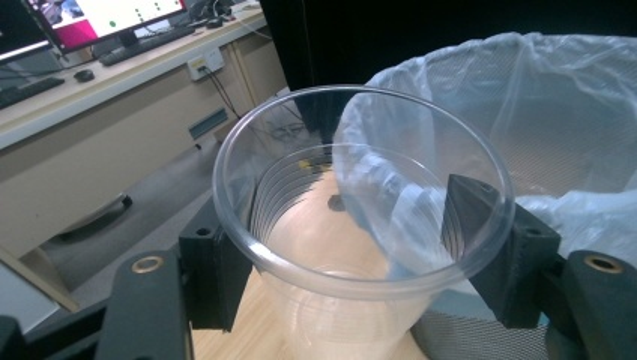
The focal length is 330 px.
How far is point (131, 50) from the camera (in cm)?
147.0
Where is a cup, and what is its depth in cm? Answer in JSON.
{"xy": [332, 171], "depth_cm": 15.7}
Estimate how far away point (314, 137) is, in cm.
14.0
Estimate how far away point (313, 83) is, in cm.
155.2
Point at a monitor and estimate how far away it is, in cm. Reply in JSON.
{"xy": [23, 39], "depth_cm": 130.4}
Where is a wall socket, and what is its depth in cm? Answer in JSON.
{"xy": [211, 59], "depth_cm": 146.3}
